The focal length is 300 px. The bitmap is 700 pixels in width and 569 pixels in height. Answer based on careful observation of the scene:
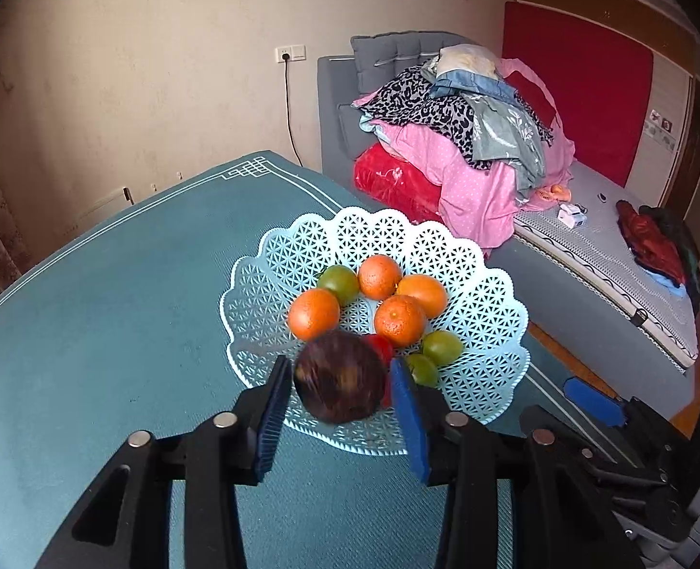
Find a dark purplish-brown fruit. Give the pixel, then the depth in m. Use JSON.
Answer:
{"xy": [339, 379], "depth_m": 0.119}

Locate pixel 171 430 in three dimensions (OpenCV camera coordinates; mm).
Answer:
(-132, 108, 171)

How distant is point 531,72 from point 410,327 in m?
2.494

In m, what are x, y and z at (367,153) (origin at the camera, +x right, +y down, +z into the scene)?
(0.096, -0.693, 1.461)

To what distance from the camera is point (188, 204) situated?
38.0 centimetres

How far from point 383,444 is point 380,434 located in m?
0.011

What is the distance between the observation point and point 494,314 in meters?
0.213

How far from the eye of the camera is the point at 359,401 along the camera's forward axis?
11.8 centimetres

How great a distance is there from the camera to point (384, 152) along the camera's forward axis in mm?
1393

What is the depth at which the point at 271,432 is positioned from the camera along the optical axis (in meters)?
0.080

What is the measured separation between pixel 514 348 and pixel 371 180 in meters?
1.398

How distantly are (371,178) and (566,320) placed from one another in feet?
3.714

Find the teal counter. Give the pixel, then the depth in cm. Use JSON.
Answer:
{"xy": [101, 311], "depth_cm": 23.9}

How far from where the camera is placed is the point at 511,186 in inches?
37.55

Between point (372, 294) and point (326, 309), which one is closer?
point (326, 309)

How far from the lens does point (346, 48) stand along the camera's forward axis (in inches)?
52.60

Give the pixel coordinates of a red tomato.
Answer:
(380, 345)

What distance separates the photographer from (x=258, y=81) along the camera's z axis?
1.171m

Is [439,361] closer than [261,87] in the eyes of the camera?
Yes

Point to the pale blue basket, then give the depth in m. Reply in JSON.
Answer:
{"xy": [265, 283], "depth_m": 0.223}

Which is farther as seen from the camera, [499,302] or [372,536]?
[499,302]
